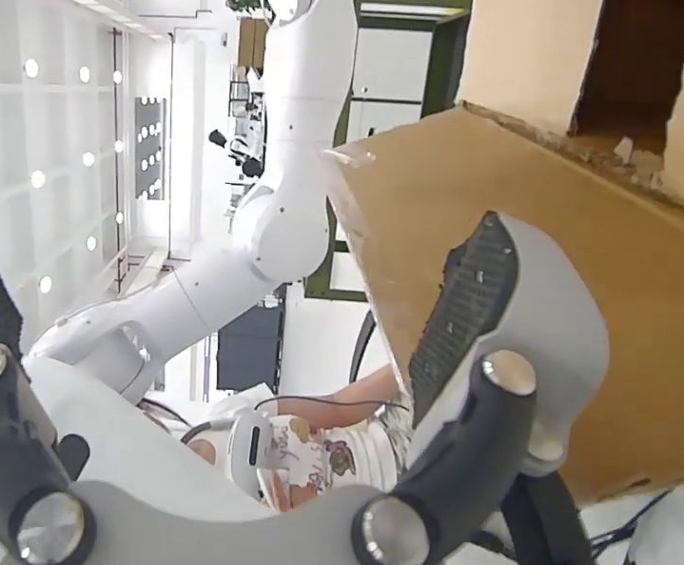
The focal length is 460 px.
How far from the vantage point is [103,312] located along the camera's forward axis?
511 millimetres

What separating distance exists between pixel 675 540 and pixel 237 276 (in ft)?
2.096

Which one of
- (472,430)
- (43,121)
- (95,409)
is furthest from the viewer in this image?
(43,121)

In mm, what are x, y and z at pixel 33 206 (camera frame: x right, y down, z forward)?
(-3979, -940, 5154)

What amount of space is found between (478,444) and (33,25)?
6.845 meters

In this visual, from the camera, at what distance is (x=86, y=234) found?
20.406ft

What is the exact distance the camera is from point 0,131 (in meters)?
4.475

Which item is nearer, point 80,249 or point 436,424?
point 436,424

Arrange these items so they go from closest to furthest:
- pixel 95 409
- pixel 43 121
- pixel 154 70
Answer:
1. pixel 95 409
2. pixel 43 121
3. pixel 154 70

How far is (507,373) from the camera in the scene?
0.257ft

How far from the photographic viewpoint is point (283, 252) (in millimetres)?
546

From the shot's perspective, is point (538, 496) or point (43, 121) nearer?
point (538, 496)

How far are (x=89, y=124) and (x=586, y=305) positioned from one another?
24.062 ft

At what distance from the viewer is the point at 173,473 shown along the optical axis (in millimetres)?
332

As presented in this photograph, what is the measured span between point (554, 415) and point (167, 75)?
730.9cm

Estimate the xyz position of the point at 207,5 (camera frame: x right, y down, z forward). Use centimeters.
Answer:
(-181.0, -384.6, 560.8)

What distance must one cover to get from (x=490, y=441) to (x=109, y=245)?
25.569 feet

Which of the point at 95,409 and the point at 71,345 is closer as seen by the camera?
the point at 95,409

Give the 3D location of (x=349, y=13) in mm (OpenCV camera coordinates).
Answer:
(11, -280, 449)

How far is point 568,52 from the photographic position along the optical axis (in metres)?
0.243

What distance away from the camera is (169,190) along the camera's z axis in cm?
681.6

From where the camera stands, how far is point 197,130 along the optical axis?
6362 millimetres
